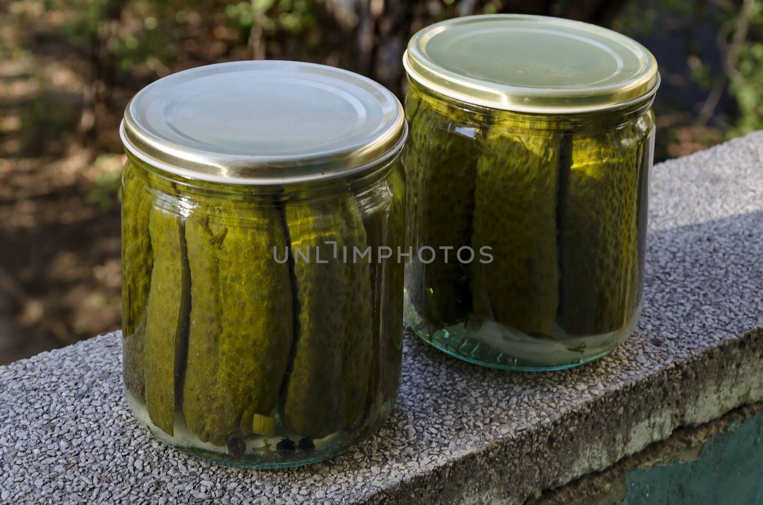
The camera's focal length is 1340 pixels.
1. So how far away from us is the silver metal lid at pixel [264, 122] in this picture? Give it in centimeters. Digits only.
41.8
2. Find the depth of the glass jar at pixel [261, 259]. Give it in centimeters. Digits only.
40.9
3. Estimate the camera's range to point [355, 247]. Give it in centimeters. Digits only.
42.0
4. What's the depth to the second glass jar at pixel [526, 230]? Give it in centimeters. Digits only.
46.1
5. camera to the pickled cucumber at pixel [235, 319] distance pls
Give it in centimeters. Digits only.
41.5
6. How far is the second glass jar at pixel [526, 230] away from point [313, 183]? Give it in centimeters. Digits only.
9.5
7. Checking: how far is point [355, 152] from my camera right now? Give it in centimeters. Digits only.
40.3
